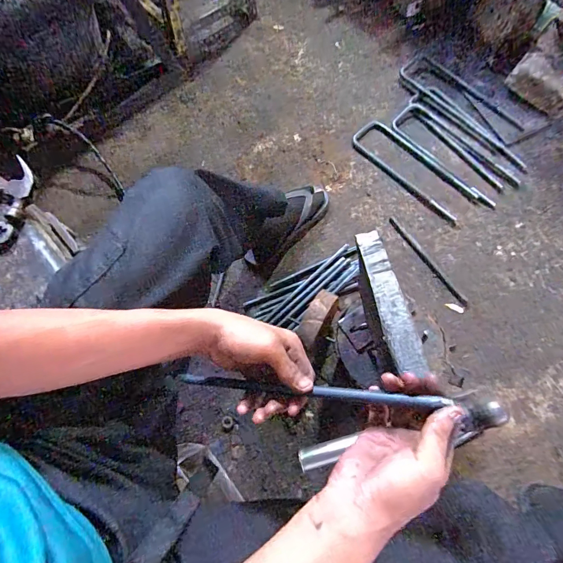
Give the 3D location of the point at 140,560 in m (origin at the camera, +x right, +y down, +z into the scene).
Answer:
(-0.124, 0.244, 0.328)

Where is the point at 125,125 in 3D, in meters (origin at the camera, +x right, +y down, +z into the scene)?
(-0.456, -0.458, 1.097)

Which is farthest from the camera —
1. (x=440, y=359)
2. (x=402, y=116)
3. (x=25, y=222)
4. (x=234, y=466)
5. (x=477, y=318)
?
(x=402, y=116)

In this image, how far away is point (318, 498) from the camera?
0.312 m

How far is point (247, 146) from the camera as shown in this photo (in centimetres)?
108.6

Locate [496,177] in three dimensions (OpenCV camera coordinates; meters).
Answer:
(0.583, -0.283, 1.017)

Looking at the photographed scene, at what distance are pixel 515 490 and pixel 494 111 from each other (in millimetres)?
982

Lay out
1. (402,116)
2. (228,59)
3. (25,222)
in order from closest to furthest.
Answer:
(25,222), (402,116), (228,59)

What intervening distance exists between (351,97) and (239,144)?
376 mm

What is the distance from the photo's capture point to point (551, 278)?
92.8 cm

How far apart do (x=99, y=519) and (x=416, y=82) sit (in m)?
1.273

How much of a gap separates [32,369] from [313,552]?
11.13 inches

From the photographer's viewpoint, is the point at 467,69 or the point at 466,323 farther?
the point at 467,69

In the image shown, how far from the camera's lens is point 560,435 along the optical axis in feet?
2.642

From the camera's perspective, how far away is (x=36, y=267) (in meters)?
0.549

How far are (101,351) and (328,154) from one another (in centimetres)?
88.4

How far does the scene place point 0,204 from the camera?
58.7 cm

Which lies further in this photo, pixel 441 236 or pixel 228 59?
pixel 228 59

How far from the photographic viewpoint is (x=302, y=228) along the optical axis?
0.954m

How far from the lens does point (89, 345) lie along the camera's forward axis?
0.349 m

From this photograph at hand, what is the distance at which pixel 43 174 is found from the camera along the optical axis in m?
1.069

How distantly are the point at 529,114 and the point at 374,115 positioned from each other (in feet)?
1.391
